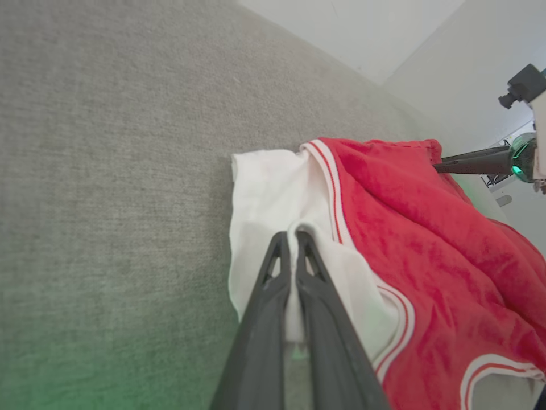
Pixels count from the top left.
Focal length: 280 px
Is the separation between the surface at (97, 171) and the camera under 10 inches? Yes.
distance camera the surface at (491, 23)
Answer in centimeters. 63.6 centimeters.
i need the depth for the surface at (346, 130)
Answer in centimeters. 23.5 centimeters.
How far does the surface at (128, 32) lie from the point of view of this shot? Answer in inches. 6.1 inches.
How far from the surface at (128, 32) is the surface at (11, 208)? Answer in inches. 4.6 inches.
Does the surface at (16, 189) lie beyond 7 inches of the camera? No.
